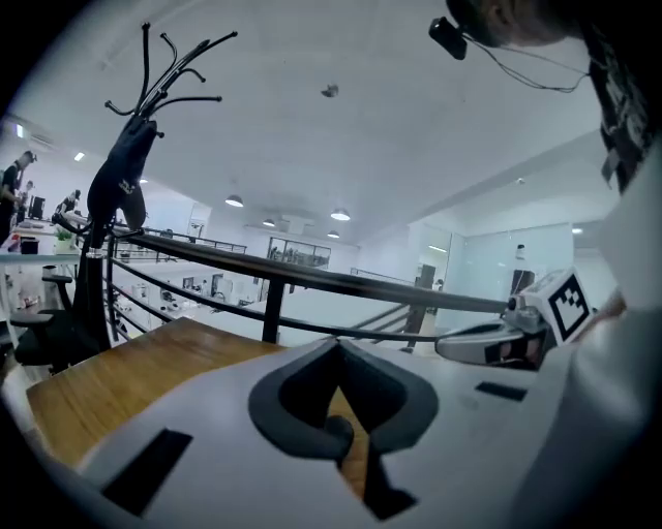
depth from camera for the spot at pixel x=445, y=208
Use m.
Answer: about 2.0 m
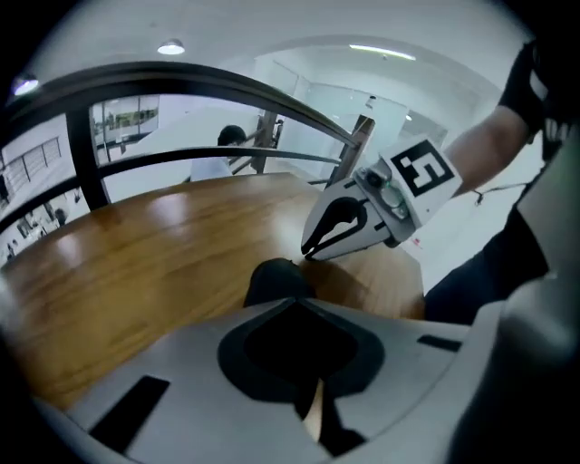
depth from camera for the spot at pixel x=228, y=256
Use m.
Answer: about 0.2 m
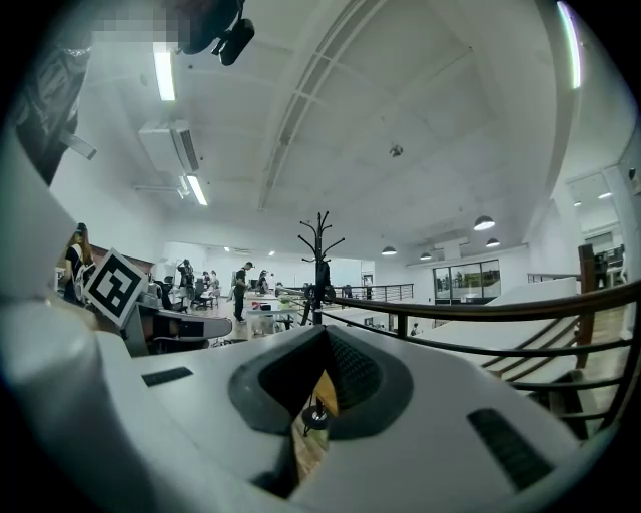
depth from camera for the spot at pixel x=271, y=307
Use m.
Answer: about 2.3 m
